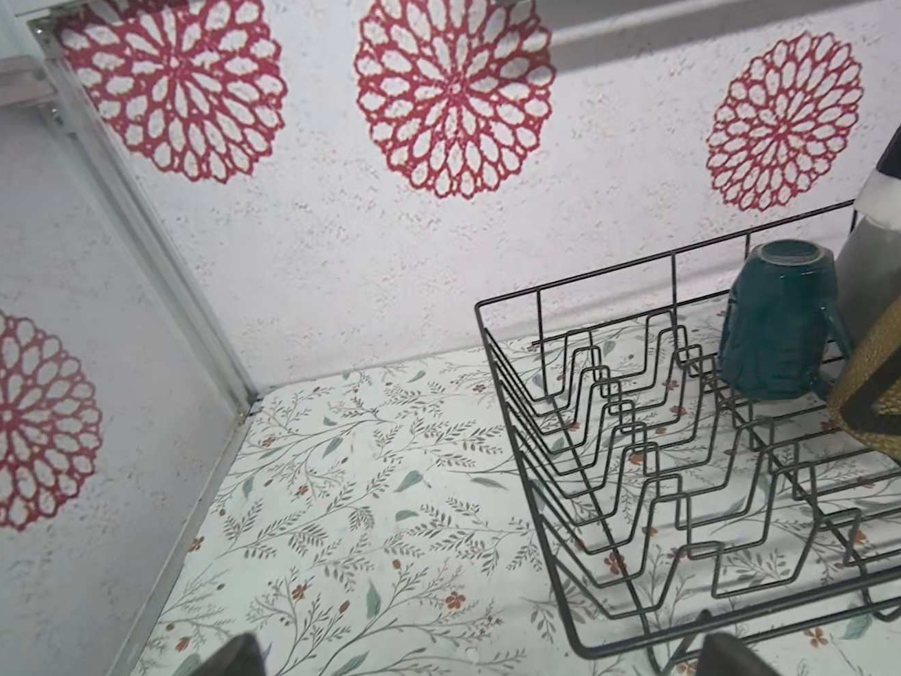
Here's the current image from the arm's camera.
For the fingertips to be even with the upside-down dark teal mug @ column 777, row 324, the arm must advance 29.5cm.
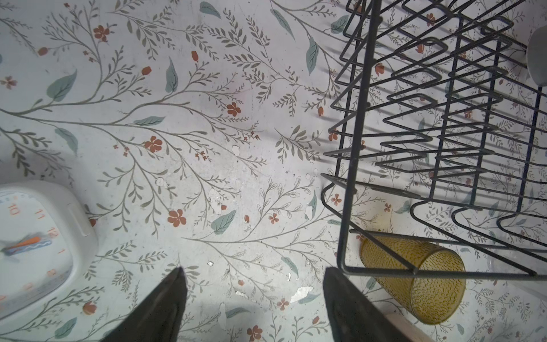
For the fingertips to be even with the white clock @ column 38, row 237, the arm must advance 5.0cm.
